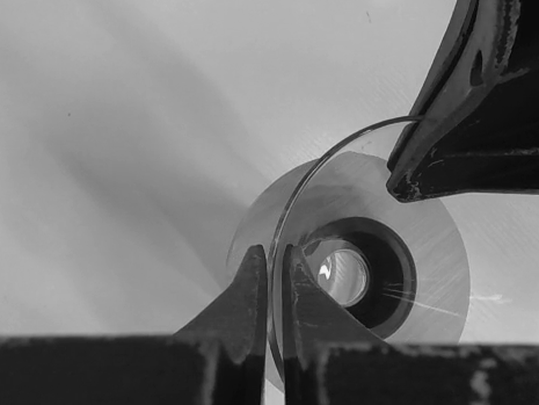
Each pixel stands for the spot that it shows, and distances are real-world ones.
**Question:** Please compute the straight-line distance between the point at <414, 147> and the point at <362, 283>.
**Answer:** 3.3 inches

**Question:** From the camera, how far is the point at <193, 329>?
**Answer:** 3.3 inches

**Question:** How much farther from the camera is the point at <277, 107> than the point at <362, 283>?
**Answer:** 5.7 inches

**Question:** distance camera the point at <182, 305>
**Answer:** 13.0 inches

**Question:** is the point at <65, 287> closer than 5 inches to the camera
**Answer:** No

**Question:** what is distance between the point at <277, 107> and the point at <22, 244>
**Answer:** 8.4 inches

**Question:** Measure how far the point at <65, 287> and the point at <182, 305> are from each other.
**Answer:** 3.2 inches

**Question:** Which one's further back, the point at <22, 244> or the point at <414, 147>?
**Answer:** The point at <22, 244>

